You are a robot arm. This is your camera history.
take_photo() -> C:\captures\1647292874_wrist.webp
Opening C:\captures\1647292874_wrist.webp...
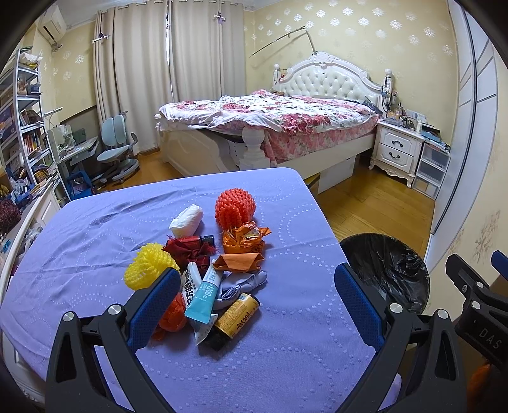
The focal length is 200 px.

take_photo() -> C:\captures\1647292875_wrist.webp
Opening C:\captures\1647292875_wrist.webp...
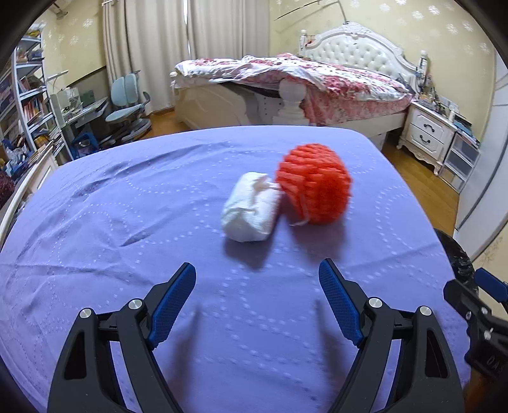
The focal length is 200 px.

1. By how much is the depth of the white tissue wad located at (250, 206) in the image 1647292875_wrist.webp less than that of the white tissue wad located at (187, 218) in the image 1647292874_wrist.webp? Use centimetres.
14.4 cm
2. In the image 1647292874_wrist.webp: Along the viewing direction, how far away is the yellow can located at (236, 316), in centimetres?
17.3 cm
